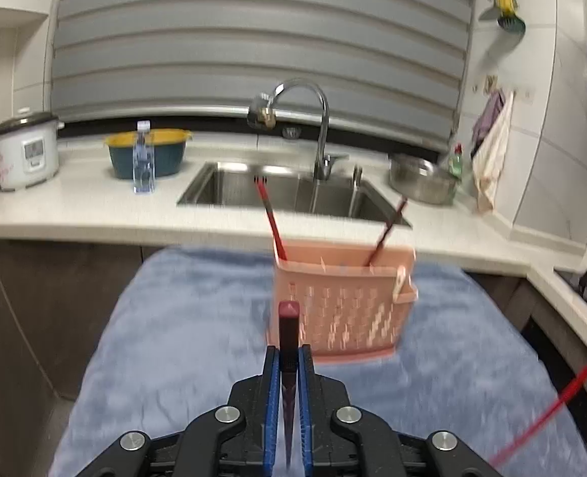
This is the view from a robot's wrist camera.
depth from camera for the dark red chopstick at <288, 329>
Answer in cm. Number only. 11.1
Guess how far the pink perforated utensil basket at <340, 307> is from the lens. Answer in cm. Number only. 34.9
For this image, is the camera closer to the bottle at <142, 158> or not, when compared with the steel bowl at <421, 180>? Yep
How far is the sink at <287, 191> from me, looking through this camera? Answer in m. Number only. 1.077
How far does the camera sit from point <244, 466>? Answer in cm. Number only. 5.5
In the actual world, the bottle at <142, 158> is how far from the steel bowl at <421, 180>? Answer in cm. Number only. 82.1
